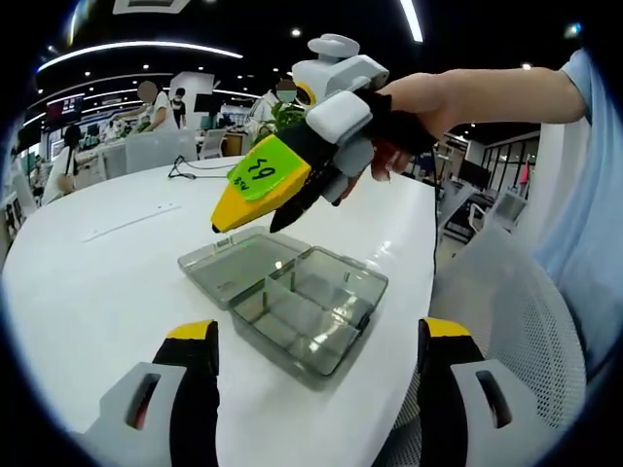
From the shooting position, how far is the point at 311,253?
28.6 centimetres

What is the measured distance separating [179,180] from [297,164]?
0.736 metres

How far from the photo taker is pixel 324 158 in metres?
0.092

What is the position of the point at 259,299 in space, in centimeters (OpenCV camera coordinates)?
(-6.4, 7.5, 21.5)

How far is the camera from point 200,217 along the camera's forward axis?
40.1cm

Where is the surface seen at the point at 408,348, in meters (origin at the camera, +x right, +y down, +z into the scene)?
(0.111, 0.141, 0.201)

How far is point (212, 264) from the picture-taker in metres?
0.245

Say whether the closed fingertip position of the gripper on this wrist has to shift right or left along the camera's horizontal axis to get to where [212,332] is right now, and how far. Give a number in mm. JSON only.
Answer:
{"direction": "left", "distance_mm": 55}

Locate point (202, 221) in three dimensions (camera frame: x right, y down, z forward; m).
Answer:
(-0.241, -0.023, 0.389)

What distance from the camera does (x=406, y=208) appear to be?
0.733 meters

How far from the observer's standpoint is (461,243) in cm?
241.4

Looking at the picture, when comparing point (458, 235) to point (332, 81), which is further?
point (458, 235)

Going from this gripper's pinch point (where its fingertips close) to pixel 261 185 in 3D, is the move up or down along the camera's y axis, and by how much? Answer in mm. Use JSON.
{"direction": "up", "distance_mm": 78}

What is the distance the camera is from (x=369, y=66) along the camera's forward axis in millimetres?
118

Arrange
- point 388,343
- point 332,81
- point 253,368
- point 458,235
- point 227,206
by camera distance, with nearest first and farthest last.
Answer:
point 227,206, point 332,81, point 253,368, point 388,343, point 458,235

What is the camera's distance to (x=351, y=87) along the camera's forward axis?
11.6cm

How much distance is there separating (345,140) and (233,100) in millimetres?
5738

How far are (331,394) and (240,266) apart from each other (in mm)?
190

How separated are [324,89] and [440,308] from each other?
1.104ft

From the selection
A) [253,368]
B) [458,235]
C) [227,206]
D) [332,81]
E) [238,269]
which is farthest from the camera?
[458,235]

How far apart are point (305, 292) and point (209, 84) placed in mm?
5744

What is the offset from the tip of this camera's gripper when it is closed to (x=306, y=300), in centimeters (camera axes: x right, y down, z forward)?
(-1.7, 2.9, 13.9)

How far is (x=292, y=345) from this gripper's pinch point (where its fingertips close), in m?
0.100

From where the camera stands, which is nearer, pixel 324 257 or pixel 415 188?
pixel 324 257

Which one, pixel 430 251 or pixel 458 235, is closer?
pixel 430 251

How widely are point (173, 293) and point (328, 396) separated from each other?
21.9 cm

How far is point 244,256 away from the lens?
27.7 centimetres
